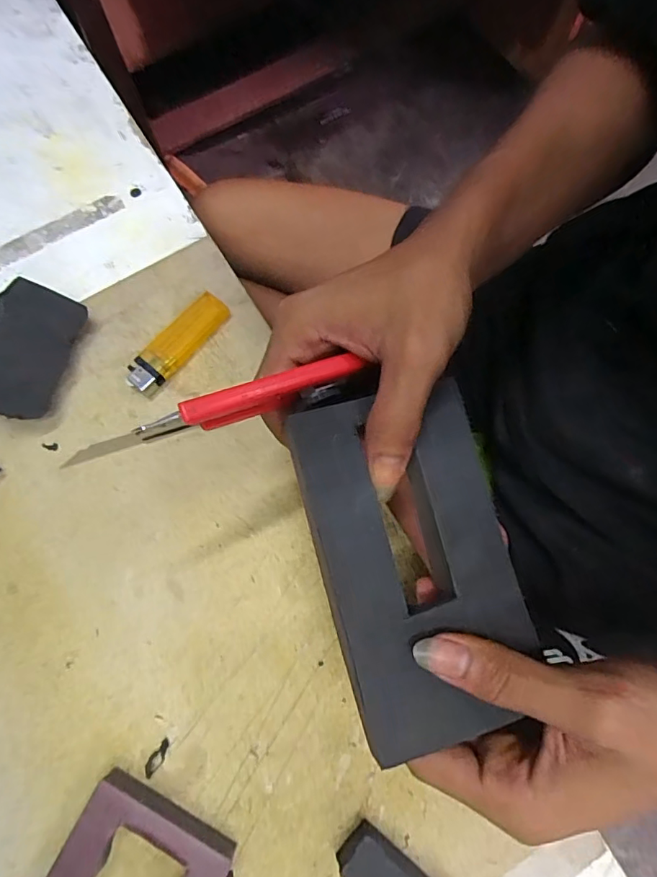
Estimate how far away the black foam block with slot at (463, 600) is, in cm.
20.8
